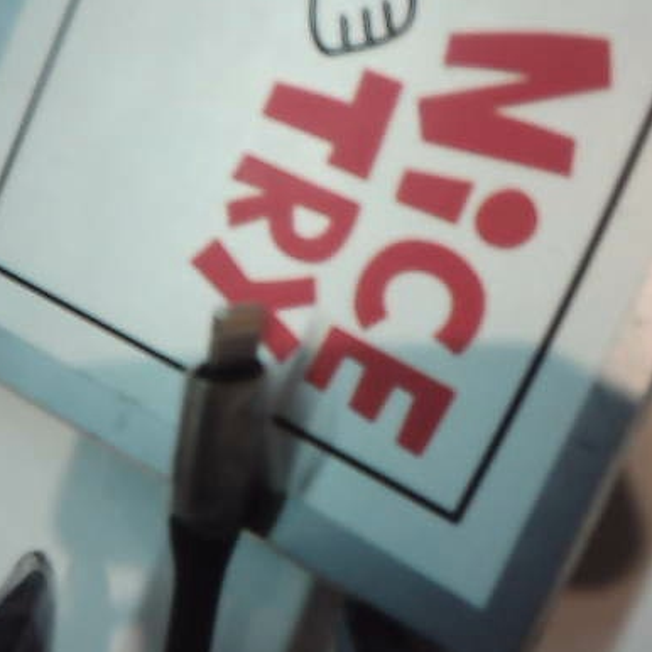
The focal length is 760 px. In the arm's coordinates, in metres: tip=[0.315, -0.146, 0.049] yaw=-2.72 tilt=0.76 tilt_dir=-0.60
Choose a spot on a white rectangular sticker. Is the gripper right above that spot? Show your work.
White rectangular sticker: at (385, 166)
Where the gripper would land: (189, 592)
Error right in the image ≈ 0.025 m
Error up in the image ≈ 0.051 m
Image right, in the arm's axes = (cos(yaw), sin(yaw)) = (cos(-2.72), sin(-2.72)) = (-0.912, -0.409)
Image up, in the arm's axes = (-sin(yaw), cos(yaw)) = (0.409, -0.912)
Move = error right × image right + error up × image up = 0.025 × (-0.912, -0.409) + 0.051 × (0.409, -0.912) = (-0.002, -0.057) m
Goal = tip + move = (0.315, -0.146) + (-0.002, -0.057) = (0.313, -0.203) m
Length of the move = √((-0.002)² + (-0.057)²) = 0.057 m
Lined up (within 0.02 m)? 0.057 ≥ 0.02, so no
